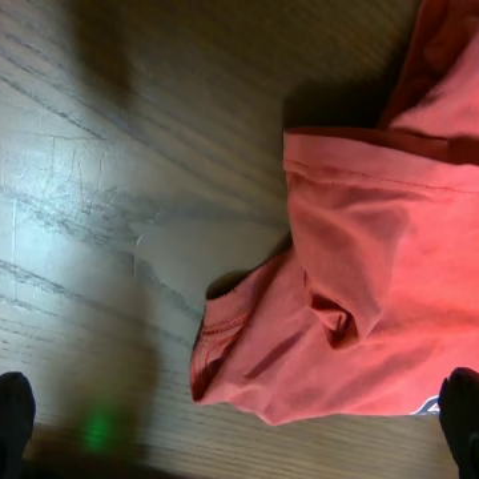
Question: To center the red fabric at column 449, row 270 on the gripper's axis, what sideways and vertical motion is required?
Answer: Shift 112 millimetres to the right and 42 millimetres down.

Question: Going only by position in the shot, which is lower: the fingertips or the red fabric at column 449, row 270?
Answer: In the shot, the fingertips appear lower than the red fabric at column 449, row 270.

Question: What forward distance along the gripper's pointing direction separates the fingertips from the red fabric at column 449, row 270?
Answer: 126 millimetres along the approach axis.

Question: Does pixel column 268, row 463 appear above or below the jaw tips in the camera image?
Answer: Pixel column 268, row 463 appears below the jaw tips in the camera image.

